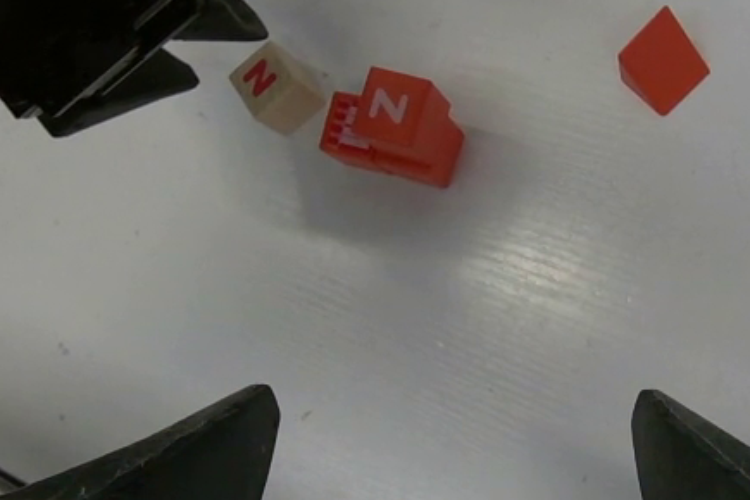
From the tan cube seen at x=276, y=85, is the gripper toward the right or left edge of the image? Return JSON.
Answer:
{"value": "right"}
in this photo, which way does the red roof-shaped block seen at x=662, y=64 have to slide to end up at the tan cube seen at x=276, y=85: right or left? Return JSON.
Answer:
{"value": "left"}
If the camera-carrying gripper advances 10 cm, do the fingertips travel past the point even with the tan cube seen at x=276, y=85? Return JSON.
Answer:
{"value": false}
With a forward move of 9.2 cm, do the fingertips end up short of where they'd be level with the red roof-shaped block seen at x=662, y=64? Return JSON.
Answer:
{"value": true}
